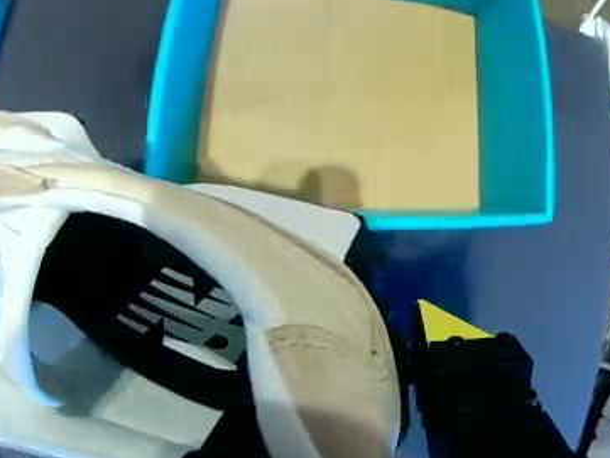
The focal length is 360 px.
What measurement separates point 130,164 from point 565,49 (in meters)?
0.68

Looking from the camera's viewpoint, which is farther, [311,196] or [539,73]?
[311,196]

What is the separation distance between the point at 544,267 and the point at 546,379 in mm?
211

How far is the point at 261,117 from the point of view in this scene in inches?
15.56

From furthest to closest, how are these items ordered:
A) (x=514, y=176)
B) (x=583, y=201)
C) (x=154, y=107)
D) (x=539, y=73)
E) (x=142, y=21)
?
(x=583, y=201)
(x=142, y=21)
(x=514, y=176)
(x=539, y=73)
(x=154, y=107)

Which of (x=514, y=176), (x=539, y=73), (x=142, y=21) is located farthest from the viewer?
(x=142, y=21)

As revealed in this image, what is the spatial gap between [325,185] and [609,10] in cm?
223.3

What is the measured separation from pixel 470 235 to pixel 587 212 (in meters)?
0.24

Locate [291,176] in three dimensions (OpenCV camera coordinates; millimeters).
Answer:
(-16, -59, 404)

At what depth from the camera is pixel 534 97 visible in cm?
29.7

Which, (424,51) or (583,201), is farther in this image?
(583,201)

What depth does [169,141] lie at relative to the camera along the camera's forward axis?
29.3 centimetres

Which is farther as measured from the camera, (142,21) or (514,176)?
(142,21)

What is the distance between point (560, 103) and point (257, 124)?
0.46m

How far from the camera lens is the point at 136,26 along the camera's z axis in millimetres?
377

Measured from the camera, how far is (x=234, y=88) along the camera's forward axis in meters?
0.39

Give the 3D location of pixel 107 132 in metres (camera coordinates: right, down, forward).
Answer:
(-0.256, -0.106, 0.389)

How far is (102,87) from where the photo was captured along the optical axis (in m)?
0.38

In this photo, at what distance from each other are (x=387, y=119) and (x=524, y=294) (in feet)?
1.07

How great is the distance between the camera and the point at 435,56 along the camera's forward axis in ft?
1.31

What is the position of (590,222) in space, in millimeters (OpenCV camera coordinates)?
(461, 7, 446)

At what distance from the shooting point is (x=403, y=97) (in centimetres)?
40.3

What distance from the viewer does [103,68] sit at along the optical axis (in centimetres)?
38.0
